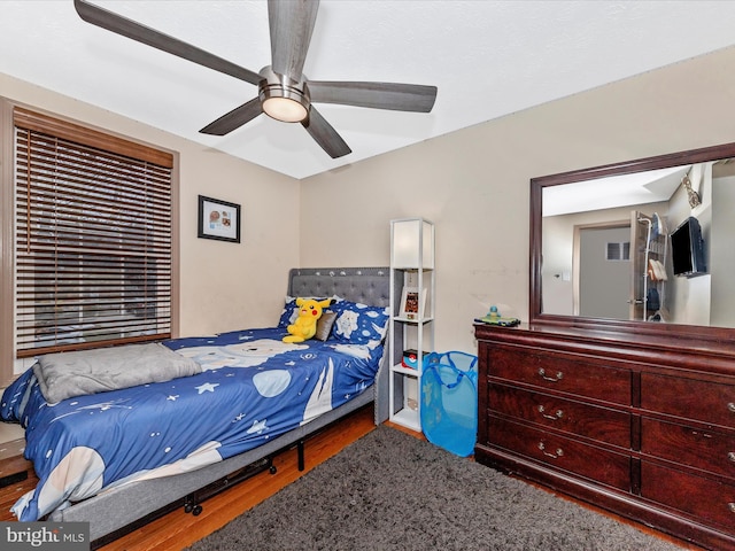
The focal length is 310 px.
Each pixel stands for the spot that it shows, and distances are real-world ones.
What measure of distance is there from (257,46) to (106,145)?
1539 mm

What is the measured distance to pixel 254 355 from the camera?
7.22 ft

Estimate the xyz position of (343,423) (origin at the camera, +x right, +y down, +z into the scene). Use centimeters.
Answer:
(-20, 123, 261)

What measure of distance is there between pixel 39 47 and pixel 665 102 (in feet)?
11.7

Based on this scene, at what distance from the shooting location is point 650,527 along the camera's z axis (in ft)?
4.94

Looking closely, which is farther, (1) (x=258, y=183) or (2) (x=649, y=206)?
(1) (x=258, y=183)

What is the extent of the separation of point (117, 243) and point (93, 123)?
2.91 ft

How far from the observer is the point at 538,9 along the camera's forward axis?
4.75ft

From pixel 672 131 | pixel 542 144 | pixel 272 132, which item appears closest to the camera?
pixel 672 131

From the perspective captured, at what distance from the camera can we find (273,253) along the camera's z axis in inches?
140

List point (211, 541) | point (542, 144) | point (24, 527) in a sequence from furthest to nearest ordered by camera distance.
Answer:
point (542, 144), point (211, 541), point (24, 527)

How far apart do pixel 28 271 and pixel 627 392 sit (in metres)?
3.59

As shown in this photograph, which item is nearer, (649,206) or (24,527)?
(24,527)

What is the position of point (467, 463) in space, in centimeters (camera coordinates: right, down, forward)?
(65, 121, 201)

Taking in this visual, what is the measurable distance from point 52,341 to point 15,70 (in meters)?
1.73

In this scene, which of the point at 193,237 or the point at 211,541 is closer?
the point at 211,541

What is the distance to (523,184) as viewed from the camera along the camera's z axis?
229 cm

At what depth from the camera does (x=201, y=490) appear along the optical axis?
1.68 metres

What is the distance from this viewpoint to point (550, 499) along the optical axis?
1.68 m

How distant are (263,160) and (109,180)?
1.33m

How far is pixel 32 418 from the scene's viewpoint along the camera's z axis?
1366 millimetres

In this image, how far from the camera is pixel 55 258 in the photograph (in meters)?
2.14

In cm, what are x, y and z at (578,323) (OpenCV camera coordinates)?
(135, 31, 201)
